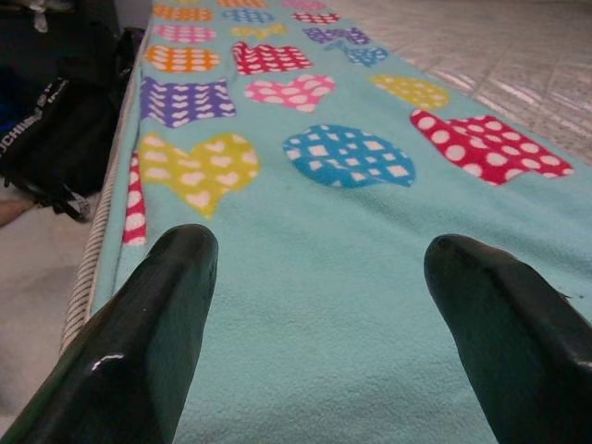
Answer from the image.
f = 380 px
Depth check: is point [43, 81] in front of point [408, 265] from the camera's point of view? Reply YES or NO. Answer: NO
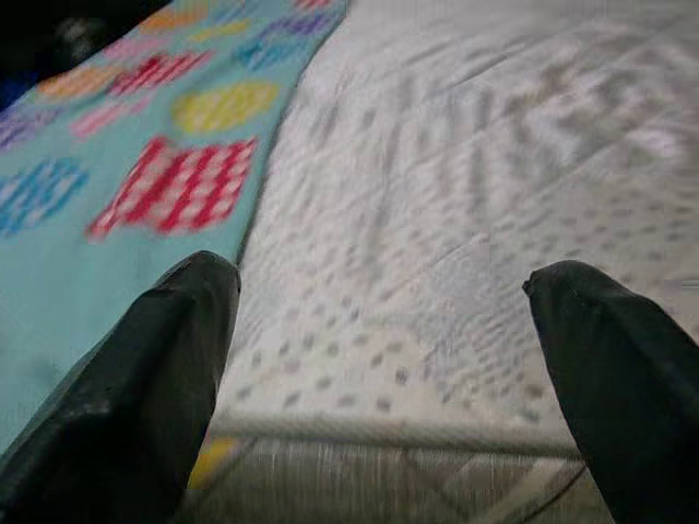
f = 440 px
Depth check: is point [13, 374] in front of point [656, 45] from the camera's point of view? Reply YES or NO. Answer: YES
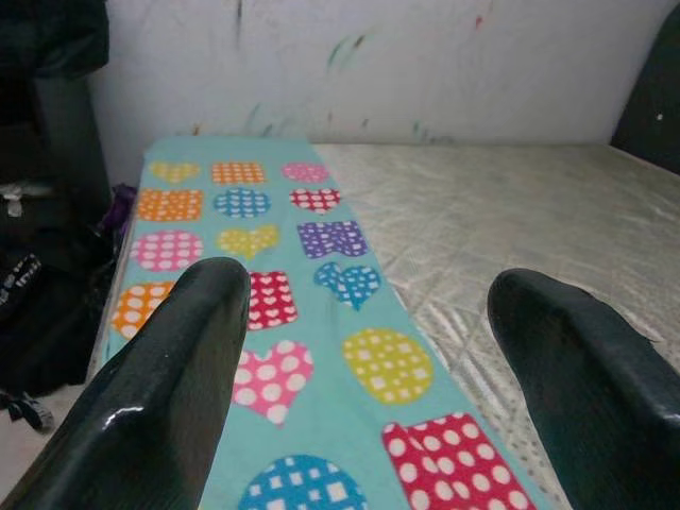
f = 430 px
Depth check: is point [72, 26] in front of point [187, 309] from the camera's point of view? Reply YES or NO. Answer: NO
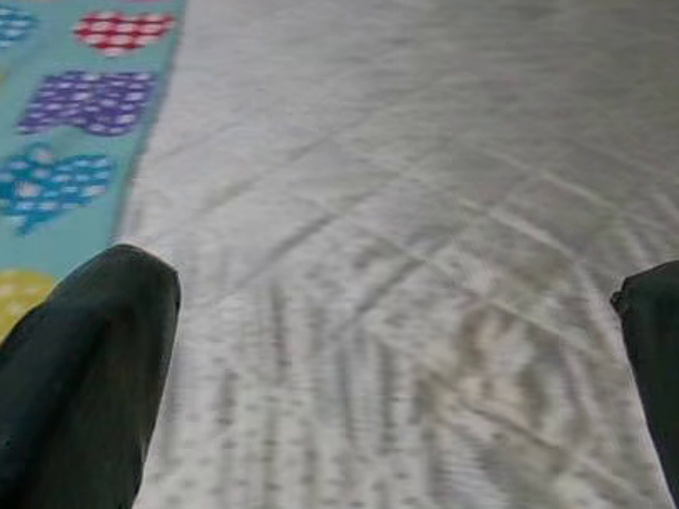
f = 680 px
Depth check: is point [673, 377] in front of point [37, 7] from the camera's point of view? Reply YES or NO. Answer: YES
